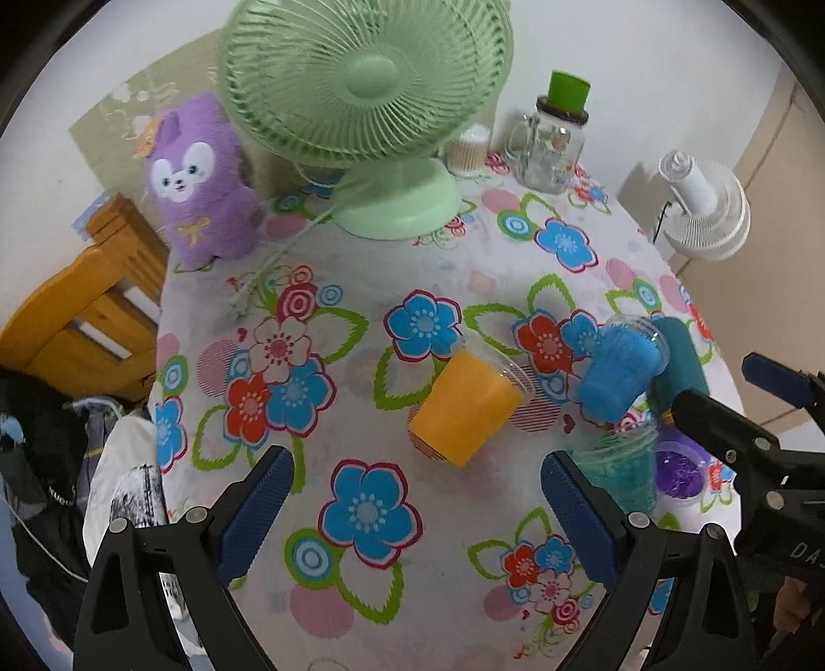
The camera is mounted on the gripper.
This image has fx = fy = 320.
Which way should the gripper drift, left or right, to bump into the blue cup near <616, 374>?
Right.
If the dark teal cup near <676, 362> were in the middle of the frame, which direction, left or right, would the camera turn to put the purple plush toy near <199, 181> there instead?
Left.
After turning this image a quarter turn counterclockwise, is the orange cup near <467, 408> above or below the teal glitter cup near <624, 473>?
Below.
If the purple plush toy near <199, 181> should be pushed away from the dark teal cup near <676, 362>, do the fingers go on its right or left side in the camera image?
Right.
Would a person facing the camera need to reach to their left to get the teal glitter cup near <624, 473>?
Yes.
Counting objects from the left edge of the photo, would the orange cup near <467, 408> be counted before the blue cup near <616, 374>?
Yes.
